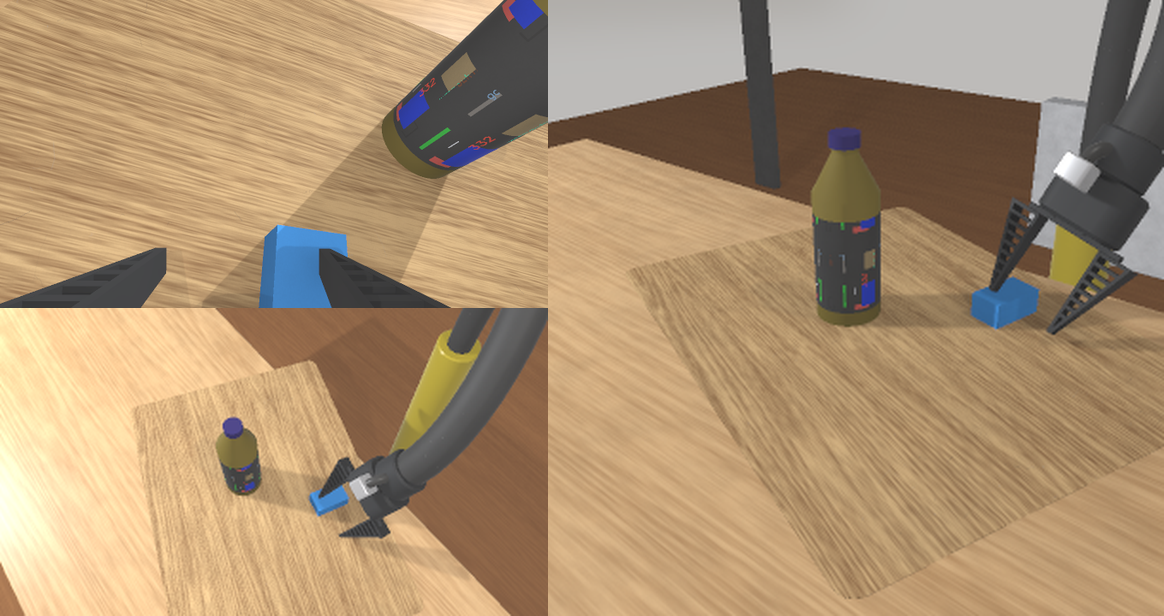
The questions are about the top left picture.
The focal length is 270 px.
<question>Kindly provide the distance between pixel [14, 222] and the block at [295, 267]. [meters] Just the number.</question>
<answer>0.130</answer>
<question>Given the block at [295, 267] and the bottle at [476, 94], return the one closer to the camera.</question>
<answer>block</answer>
<question>Who's closer to the camera, pixel [399, 253] or pixel [72, 207]?</question>
<answer>pixel [72, 207]</answer>
